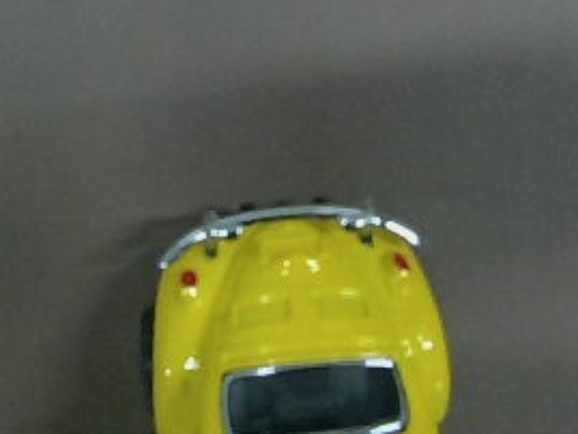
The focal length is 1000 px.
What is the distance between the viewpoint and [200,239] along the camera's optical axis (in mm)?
159

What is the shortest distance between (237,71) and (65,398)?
0.065 m

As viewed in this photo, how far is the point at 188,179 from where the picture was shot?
167 mm

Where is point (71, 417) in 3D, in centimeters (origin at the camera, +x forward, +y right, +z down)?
(17.6, -3.8, 3.5)

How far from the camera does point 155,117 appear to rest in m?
0.164

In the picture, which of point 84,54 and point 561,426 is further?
point 561,426

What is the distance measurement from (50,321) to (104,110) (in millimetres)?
38

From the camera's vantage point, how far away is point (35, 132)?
0.162 meters

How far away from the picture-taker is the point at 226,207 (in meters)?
0.169

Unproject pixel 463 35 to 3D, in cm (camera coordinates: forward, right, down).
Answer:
(16.6, 2.9, -3.0)

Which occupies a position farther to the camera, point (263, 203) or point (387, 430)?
point (263, 203)

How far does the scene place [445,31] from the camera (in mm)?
166

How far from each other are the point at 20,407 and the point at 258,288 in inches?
2.07

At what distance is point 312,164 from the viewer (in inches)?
6.66

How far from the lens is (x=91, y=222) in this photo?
0.167 metres

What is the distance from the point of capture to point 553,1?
0.547 feet

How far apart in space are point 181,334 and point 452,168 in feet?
0.180

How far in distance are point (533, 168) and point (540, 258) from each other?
0.016 meters

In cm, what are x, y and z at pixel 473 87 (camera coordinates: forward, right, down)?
(16.9, 3.1, -2.2)

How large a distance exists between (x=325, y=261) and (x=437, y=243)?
2.9 centimetres
